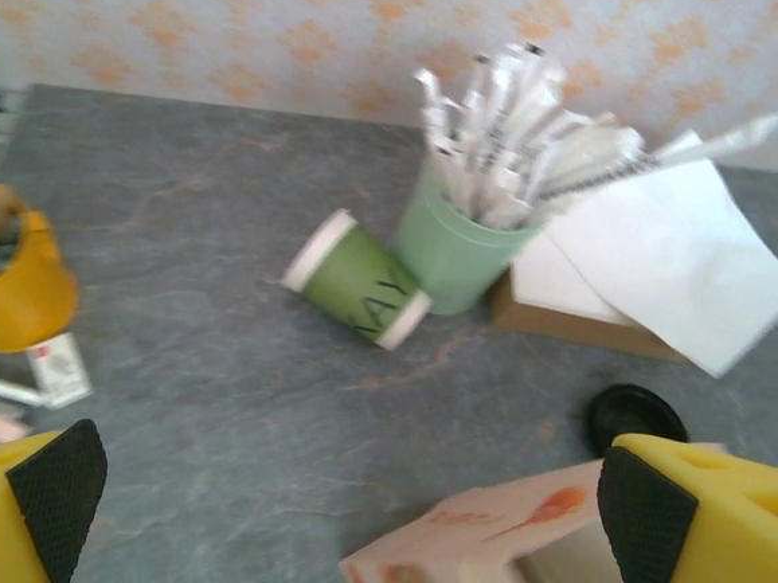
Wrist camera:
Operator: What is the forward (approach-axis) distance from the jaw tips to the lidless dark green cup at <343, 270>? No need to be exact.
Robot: 32 centimetres
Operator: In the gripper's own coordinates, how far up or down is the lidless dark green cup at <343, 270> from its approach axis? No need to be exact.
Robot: down: 13 centimetres
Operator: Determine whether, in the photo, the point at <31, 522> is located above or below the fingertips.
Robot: below
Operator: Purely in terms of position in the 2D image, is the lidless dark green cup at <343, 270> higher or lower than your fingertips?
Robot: higher
